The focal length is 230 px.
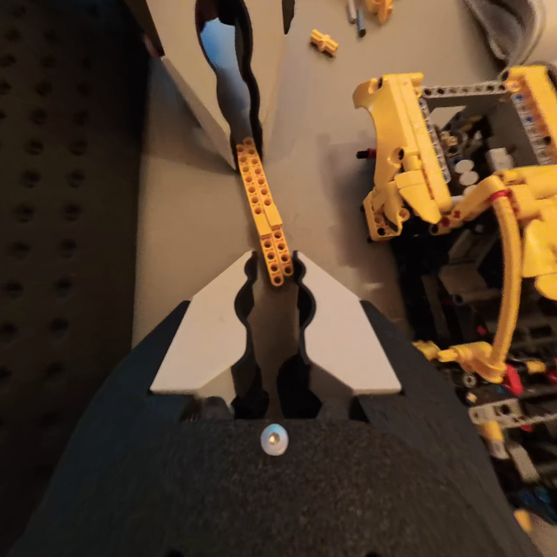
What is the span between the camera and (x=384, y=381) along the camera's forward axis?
65 mm

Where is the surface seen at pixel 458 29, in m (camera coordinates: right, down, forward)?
(0.163, -0.226, 0.211)

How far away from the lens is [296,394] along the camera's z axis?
0.451 ft

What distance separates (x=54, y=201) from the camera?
13.3cm

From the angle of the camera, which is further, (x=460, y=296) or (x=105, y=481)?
(x=460, y=296)

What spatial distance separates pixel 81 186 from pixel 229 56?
0.507 feet

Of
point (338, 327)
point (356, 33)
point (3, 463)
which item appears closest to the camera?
point (338, 327)

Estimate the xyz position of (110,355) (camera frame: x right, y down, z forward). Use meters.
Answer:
(-0.090, 0.041, 0.125)

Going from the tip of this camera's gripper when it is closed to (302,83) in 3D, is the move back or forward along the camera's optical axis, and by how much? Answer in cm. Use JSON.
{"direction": "forward", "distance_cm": 3.6}

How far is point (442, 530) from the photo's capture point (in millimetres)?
38

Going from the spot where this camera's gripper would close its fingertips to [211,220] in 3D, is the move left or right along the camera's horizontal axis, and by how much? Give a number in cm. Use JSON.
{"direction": "left", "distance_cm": 4.4}

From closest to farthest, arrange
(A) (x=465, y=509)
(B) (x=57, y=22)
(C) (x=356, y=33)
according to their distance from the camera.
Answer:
(A) (x=465, y=509) < (B) (x=57, y=22) < (C) (x=356, y=33)

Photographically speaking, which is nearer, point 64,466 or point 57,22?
point 64,466

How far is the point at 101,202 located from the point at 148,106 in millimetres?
91

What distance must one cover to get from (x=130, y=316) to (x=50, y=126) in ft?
0.41

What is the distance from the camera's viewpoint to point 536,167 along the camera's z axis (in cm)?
10.3

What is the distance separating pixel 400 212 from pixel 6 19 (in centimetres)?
28.4

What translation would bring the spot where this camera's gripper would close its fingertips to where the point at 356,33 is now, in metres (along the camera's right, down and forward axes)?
(0.069, -0.198, 0.051)

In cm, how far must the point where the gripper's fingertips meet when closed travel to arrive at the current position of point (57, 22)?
21.7

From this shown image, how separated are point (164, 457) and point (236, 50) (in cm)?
22.4

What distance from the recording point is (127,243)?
0.468 feet

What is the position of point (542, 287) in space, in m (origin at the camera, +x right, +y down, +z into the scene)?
(0.100, 0.003, 0.088)

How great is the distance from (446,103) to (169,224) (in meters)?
0.19

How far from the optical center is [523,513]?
0.375 ft

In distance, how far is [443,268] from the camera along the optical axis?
14.0cm

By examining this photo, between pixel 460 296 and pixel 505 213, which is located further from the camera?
pixel 460 296

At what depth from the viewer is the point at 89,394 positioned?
0.12 meters
